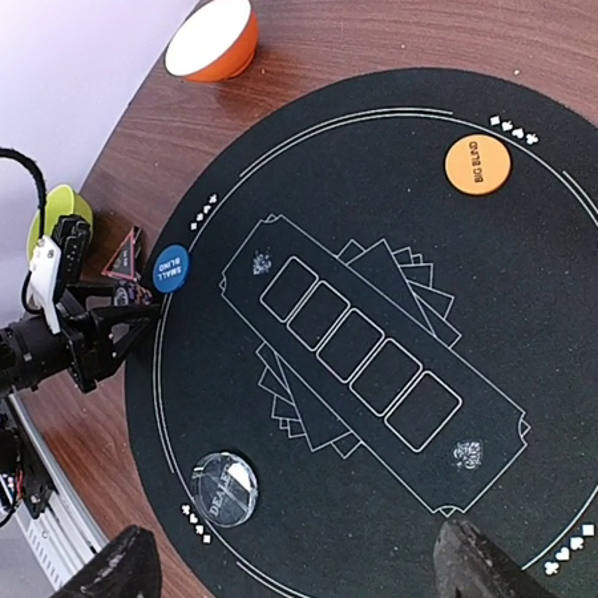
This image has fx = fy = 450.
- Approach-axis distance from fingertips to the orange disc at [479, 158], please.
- 250 millimeters
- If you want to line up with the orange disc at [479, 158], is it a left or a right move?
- Right
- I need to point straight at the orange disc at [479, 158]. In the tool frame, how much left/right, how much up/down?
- 135 millimeters to the right, 70 millimeters up
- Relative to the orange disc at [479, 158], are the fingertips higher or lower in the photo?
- Lower
